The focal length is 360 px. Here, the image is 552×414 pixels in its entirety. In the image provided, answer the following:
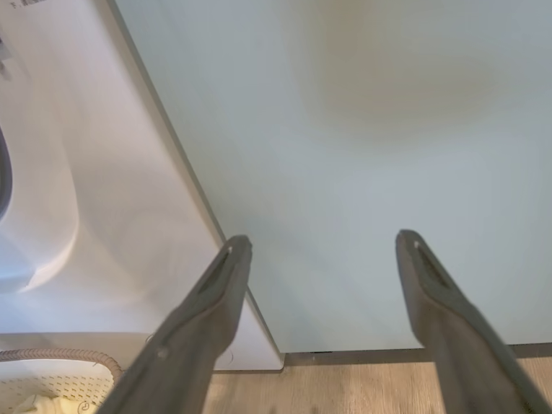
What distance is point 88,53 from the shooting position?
8.54 inches

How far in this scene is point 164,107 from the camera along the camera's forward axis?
9.20 inches

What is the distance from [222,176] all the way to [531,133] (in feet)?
0.701

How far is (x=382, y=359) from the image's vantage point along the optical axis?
488 mm

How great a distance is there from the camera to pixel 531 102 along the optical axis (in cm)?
19.5

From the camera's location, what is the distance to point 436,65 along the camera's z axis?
0.624 feet

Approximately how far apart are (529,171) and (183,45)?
240 millimetres

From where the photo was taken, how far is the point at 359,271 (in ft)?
1.053

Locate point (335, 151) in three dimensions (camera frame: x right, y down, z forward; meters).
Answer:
(0.041, -0.038, 0.238)

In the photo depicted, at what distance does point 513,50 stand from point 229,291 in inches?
7.86

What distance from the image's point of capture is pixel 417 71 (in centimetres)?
19.4

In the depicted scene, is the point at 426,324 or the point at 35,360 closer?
the point at 426,324

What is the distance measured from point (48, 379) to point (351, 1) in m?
0.556

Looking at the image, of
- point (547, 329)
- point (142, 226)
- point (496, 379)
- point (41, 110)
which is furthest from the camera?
point (547, 329)

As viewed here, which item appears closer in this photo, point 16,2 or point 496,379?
point 496,379

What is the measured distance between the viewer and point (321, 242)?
30.1 centimetres

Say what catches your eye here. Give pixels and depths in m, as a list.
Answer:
- washing machine (81,177): 0.285 m

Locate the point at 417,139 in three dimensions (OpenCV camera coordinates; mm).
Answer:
(93, -44, 223)
